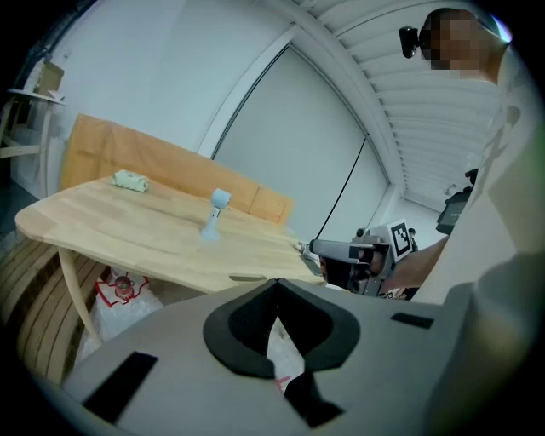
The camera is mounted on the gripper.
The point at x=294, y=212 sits 1.6 m from the camera.
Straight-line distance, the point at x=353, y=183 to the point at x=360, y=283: 2.3 m.
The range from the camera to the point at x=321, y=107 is 1.2 m.
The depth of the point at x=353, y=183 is 2.0 m.
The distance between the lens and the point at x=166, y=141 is 0.6 m.
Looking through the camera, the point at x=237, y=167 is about 1.2 m away.
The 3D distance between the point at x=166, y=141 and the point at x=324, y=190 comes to 1.8 m.
